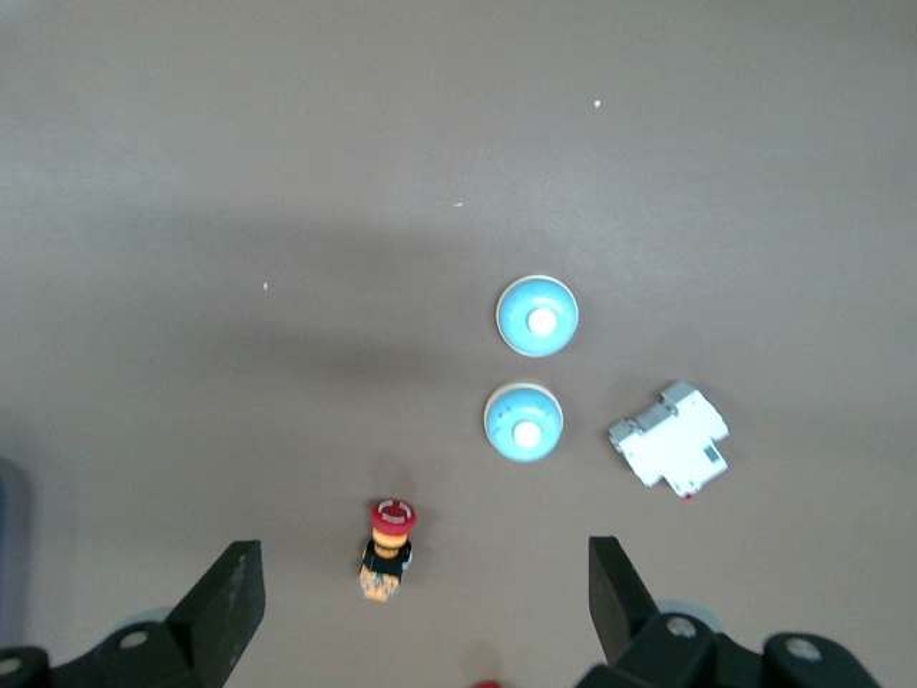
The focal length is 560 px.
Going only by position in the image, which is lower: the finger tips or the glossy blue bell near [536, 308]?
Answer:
The finger tips are lower in the image.
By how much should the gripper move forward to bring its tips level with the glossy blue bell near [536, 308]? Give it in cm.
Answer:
26.3 centimetres along the approach axis.
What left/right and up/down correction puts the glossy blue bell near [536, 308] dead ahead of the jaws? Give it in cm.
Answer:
The move is 6.9 centimetres right and 5.8 centimetres up.
